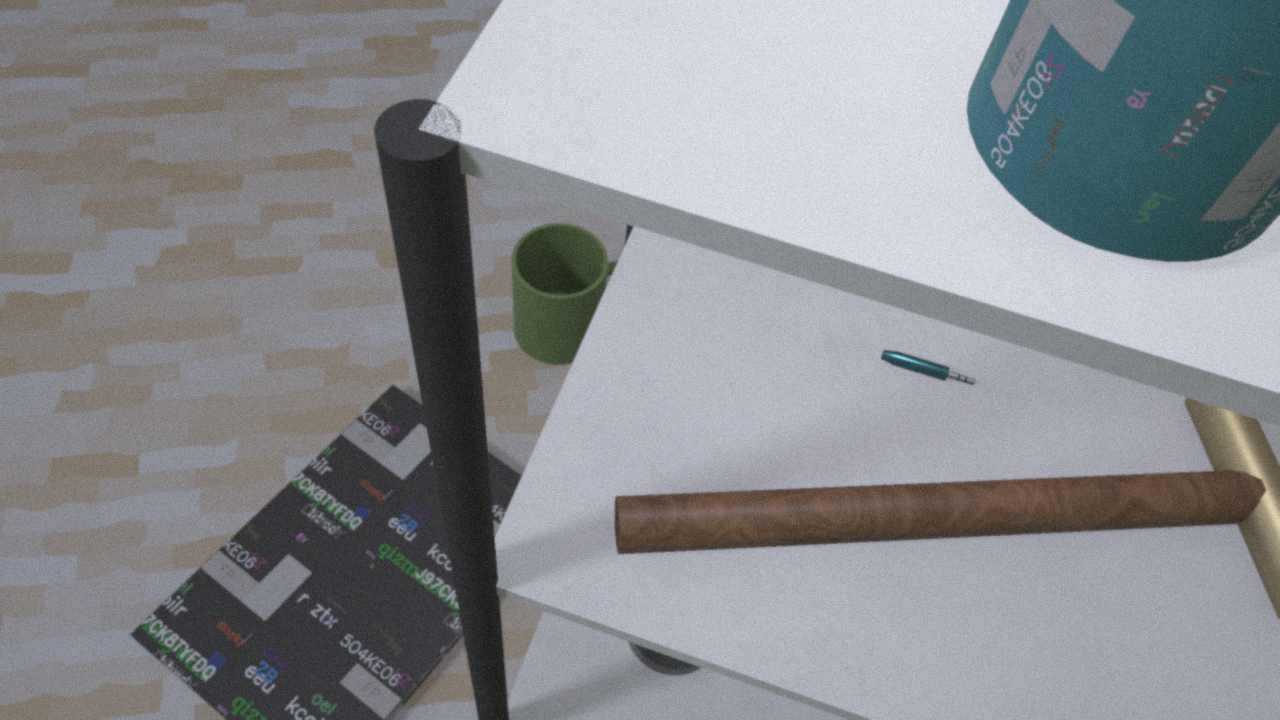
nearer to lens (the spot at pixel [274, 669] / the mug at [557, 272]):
The spot at pixel [274, 669].
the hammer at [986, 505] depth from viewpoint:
0.452 m.
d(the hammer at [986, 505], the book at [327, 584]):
0.446 m.
